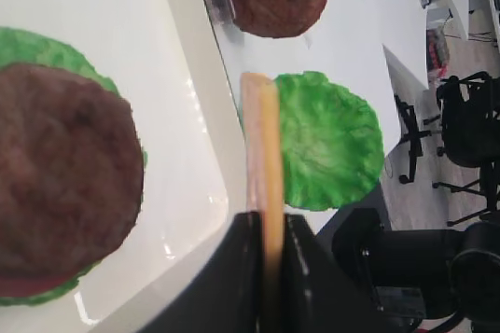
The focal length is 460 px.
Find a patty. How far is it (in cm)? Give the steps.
Pixel: (54, 154)
Edges: (55, 68), (55, 275)
Apparent span = 275 - 68 = 207 px
Actual span ≈ 8.3 cm
Depth = focal length * actual span / apparent span = 460 * 8.3 / 207 = 18.4 cm
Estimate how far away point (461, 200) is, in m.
3.503
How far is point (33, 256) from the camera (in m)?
0.173
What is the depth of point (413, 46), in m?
1.028
